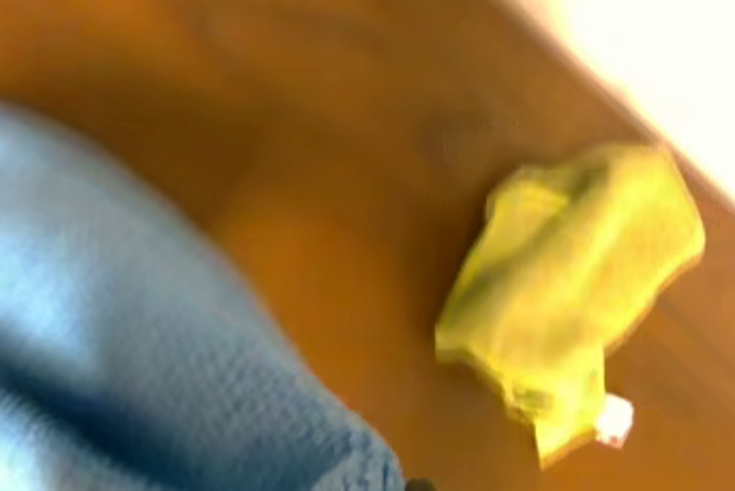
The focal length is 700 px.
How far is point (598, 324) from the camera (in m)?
0.37
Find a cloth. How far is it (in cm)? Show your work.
Location: (590, 239)
Edge pixels: (497, 386), (644, 146)
Size in pixels = sqrt((644 - 497)^2 + (386 - 146)^2) = 281 px
Physical size ≈ 15.2 cm
Distance = focal length * physical size / size in pixels = 700 * 15.2 / 281 = 37.9 cm
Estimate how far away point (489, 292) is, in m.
0.36
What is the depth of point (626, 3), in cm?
37.4
